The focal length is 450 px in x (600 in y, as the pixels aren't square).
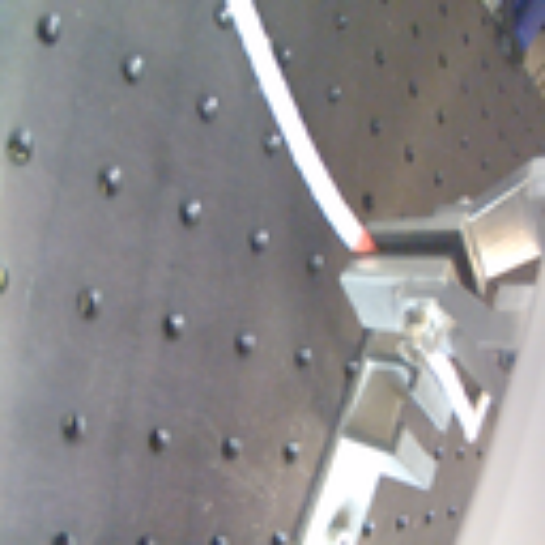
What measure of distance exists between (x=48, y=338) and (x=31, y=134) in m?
0.038

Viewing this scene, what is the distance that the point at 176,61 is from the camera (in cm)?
12.3

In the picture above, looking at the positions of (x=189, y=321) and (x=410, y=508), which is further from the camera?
(x=410, y=508)

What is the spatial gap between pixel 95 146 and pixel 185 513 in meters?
0.081

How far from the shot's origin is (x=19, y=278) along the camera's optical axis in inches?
3.81

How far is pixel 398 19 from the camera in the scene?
0.623 ft

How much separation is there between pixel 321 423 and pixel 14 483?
0.335ft

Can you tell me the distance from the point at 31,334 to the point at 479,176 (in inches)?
9.01

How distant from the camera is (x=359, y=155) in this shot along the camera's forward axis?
17.0 cm

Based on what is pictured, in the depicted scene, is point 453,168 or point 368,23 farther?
point 453,168

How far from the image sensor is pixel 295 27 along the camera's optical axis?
0.496 feet

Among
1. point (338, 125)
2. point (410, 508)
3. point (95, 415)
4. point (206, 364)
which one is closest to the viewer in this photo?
point (95, 415)

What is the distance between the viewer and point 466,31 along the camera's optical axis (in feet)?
0.762

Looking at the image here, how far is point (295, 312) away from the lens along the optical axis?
0.489ft

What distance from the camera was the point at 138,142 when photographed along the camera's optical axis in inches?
4.57

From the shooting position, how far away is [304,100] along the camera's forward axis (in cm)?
15.3

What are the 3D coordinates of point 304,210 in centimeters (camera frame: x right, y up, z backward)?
(1.2, 1.6, -15.2)

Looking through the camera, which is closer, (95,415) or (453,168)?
(95,415)

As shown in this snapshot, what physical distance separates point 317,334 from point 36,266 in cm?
9.4

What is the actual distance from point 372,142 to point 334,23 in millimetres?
39

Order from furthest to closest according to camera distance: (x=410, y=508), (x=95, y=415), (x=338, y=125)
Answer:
(x=410, y=508), (x=338, y=125), (x=95, y=415)

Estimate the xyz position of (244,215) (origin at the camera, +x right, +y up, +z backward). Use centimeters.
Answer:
(-0.7, 1.3, -13.7)

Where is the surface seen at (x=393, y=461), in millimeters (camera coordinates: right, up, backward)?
(44, -50, -148)
